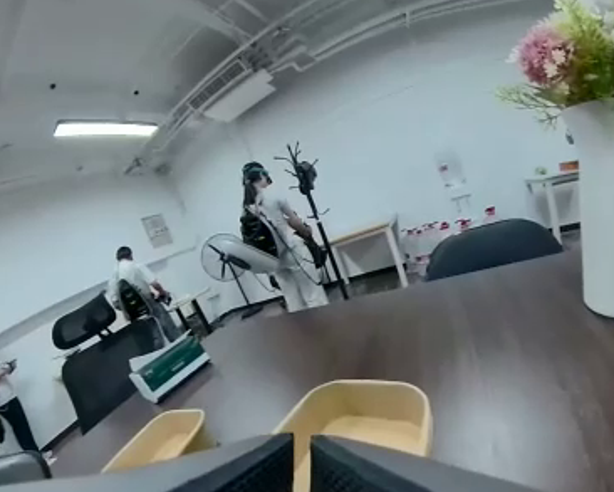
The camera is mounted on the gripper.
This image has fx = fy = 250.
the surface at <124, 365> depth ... 0.8 m
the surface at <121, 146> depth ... 3.2 m
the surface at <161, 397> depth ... 0.4 m
